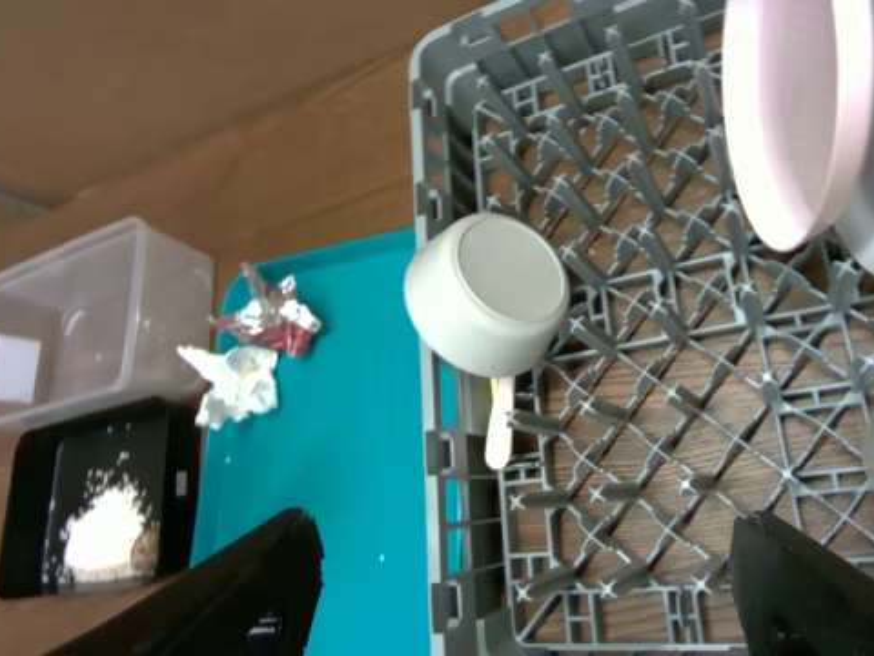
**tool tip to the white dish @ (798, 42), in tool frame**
0.159 m to the right, 0.079 m up and 0.312 m forward.

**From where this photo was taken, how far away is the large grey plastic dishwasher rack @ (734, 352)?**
Approximately 0.409 m.

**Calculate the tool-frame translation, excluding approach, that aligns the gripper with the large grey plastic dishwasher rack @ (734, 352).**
Shift 0.144 m to the right and 0.116 m down.

